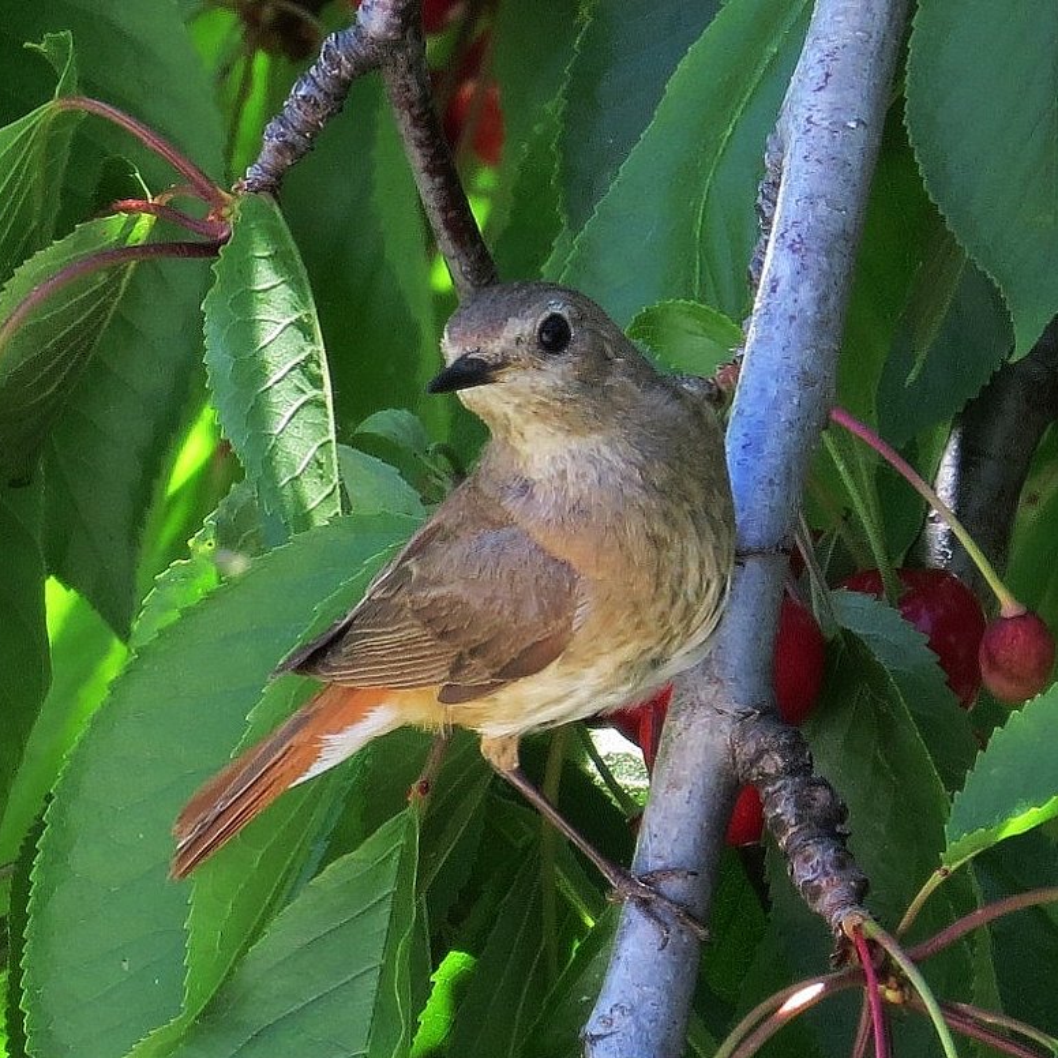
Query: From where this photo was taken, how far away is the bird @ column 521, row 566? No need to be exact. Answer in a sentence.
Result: Measured from the camera, the bird @ column 521, row 566 is 473 mm away.
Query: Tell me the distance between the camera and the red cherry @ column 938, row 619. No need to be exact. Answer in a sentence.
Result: The distance from the camera to the red cherry @ column 938, row 619 is 490 mm.
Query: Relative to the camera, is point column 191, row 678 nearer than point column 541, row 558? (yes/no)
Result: yes
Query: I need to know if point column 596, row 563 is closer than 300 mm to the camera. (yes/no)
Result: no
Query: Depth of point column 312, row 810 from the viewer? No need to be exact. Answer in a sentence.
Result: In camera coordinates, point column 312, row 810 has a depth of 420 mm.
